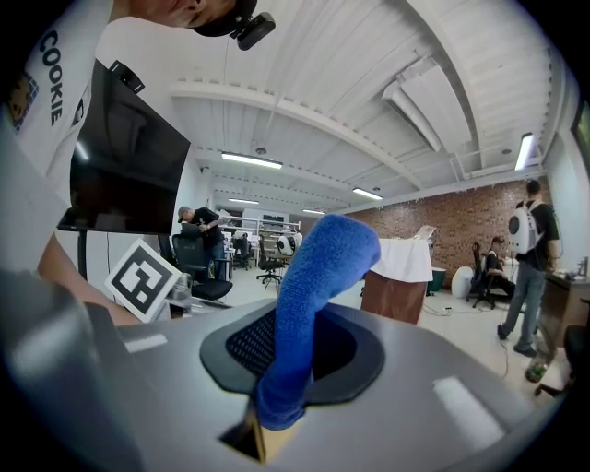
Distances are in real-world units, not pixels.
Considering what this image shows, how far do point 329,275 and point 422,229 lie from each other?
1.415m

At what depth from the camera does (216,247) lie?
5.851ft

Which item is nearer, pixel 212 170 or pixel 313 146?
pixel 313 146

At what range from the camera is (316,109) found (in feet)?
5.106

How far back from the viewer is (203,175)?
10.353 ft

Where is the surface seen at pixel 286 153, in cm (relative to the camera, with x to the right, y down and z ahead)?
(-21.5, -167.2, 269.5)

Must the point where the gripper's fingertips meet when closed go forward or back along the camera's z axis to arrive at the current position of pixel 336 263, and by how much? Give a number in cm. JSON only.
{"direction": "back", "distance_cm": 2.9}

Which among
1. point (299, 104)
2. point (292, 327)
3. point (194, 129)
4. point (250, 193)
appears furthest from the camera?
point (250, 193)

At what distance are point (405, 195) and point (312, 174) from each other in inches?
112.16

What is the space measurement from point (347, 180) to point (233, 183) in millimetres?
3415

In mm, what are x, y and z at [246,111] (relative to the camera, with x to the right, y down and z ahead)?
(-734, -1797, 1599)

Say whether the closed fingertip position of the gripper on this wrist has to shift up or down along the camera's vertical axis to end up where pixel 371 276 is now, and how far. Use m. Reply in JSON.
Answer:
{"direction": "down", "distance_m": 0.226}

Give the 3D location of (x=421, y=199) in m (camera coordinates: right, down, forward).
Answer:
(3.428, -0.912, 2.999)

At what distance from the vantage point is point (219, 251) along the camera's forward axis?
1825 mm

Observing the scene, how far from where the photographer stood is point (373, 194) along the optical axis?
340.2cm

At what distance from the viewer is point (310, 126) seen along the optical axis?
1.905 meters

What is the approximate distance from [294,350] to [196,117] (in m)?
2.922

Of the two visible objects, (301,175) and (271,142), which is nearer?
(271,142)

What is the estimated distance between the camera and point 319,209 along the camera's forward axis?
16.524 feet

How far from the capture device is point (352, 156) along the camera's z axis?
2533mm

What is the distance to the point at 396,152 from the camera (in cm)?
212.6

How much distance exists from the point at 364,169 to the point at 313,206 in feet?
7.630

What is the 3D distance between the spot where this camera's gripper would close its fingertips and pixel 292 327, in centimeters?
3.2

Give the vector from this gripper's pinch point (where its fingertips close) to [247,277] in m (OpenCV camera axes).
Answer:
(-1.194, 1.055, 3.119)

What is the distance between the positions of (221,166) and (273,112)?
236.2cm

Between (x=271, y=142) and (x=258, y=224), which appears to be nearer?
(x=271, y=142)

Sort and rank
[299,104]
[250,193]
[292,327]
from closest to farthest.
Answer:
[292,327] → [299,104] → [250,193]
